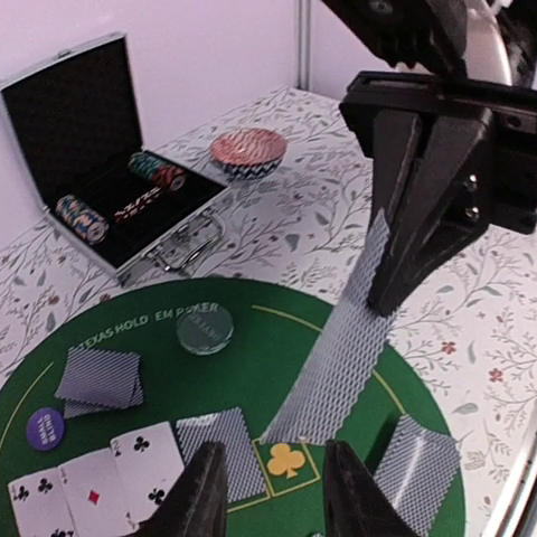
Pointing the TCP at the card at column 39, row 506 means moving it in the image down.
The off-center distance of the card at column 39, row 506 from the gripper centerline is twenty-one centimetres left.
Projected onto the approach axis, the distance from the fingertips to the card at column 39, row 506 comes to seven centimetres.
